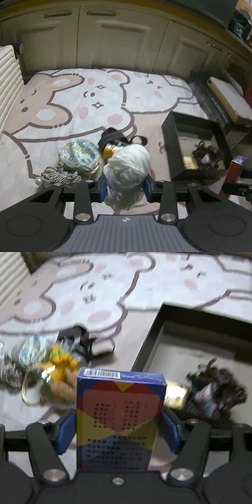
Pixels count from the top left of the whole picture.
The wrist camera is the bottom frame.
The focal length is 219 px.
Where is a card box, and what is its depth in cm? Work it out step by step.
Location: (120, 418)
Endpoints: (76, 419), (158, 425)
Apparent size = sqrt((158 - 76)^2 + (425 - 419)^2) = 82 px
Real size: about 4.5 cm
Distance from the camera = focal length * real size / apparent size = 219 * 4.5 / 82 = 12.0 cm
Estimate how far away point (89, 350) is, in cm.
35.1
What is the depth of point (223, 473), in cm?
5.2
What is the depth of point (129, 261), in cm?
58.2
